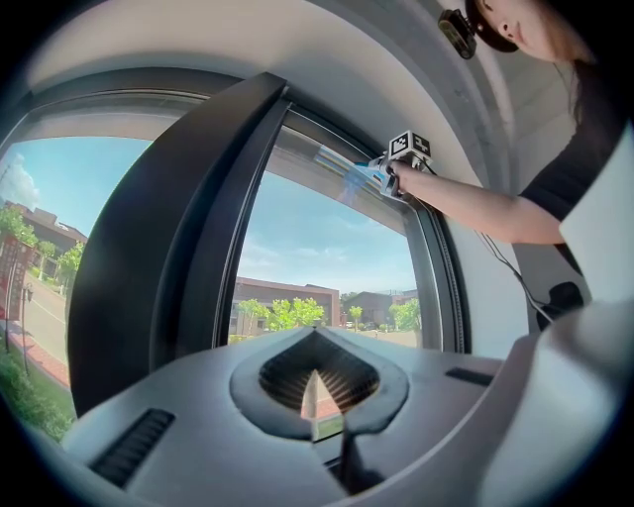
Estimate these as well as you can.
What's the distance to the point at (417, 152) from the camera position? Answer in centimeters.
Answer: 24.1 cm
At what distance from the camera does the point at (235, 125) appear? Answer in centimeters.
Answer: 17.0 cm
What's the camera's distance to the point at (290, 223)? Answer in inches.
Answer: 16.3 in
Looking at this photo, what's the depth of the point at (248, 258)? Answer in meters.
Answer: 0.336 m
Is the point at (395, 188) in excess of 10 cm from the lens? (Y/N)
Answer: Y
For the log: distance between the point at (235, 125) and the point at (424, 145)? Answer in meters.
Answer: 0.374 m
